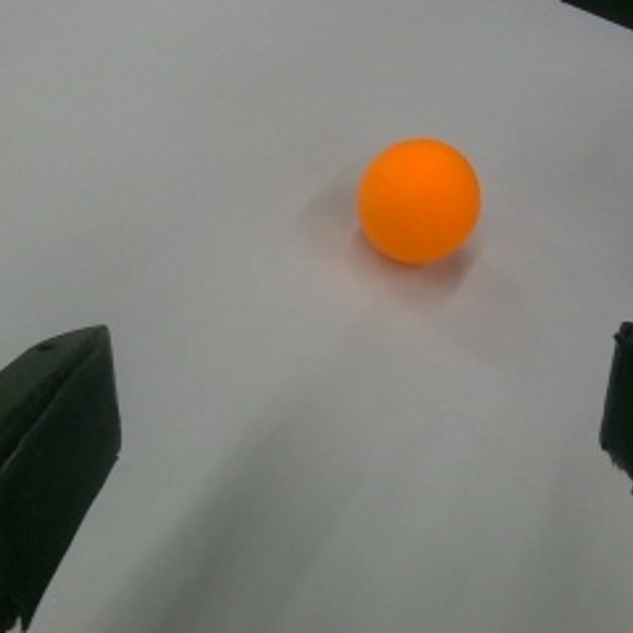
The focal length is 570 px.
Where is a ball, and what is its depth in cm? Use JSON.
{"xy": [418, 201], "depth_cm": 17.2}
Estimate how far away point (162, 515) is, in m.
0.138
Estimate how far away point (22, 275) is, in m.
0.174
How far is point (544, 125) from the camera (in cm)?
26.4
